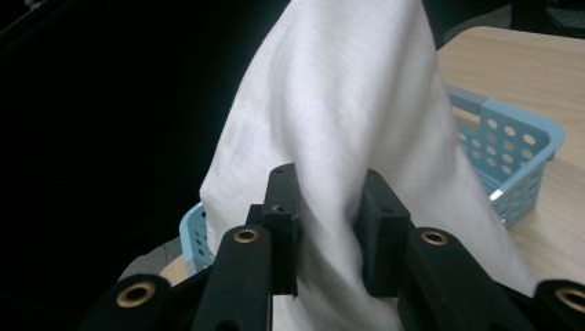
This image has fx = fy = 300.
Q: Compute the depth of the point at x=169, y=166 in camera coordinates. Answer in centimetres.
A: 97.8 centimetres
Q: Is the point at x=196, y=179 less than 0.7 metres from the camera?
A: no
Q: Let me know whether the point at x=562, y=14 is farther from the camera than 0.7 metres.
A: yes
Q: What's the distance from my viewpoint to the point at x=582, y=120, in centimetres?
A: 28.7 centimetres
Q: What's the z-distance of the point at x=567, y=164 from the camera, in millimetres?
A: 268 millimetres
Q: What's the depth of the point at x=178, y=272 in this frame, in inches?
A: 16.2 inches
